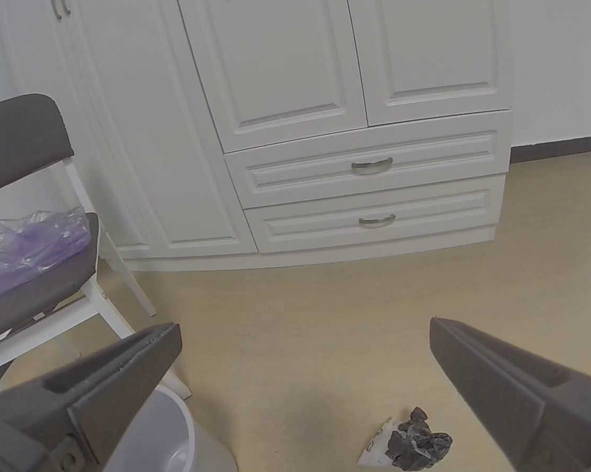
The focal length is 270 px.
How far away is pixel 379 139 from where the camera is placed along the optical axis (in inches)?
25.29

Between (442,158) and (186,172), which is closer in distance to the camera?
(442,158)

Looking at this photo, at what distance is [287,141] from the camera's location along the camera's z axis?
679mm

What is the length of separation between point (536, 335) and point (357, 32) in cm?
84.5

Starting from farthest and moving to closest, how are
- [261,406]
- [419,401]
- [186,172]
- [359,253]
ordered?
[359,253]
[186,172]
[261,406]
[419,401]

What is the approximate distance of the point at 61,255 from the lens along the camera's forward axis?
405mm

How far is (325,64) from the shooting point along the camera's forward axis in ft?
1.814

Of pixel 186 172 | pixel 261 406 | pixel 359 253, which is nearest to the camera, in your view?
pixel 261 406

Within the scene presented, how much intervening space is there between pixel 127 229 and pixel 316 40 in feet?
3.075

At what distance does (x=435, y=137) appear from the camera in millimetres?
619

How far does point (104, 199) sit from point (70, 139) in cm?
25.3

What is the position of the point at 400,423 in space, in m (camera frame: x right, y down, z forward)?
(0.193, 0.362, 0.458)

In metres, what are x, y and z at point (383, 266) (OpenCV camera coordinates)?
(0.284, 0.103, 0.869)

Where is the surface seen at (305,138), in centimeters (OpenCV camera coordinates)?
(2.6, -24.7, 66.7)

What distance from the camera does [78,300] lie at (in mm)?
420

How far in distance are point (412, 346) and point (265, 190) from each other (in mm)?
567

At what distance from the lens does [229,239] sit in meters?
0.925

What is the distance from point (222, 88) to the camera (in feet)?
2.014

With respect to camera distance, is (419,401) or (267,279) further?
(267,279)

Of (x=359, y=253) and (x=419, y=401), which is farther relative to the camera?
(x=359, y=253)

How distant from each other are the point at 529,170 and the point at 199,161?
146.2 centimetres

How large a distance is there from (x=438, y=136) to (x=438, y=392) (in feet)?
1.983

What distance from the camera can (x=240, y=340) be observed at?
30.09 inches
